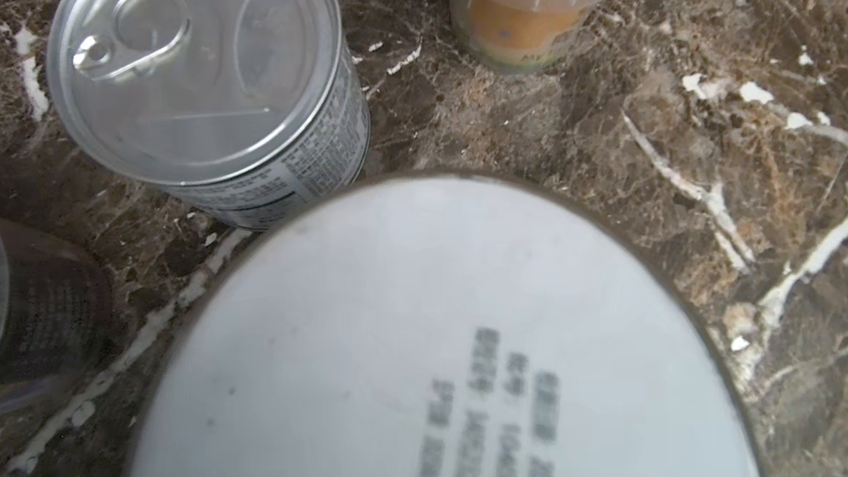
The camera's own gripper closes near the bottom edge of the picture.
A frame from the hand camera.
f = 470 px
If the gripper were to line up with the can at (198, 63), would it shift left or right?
left

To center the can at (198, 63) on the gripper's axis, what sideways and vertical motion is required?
67 mm to the left; 62 mm up

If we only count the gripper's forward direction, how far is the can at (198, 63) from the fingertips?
66 mm

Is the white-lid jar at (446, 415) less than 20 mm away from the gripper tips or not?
no

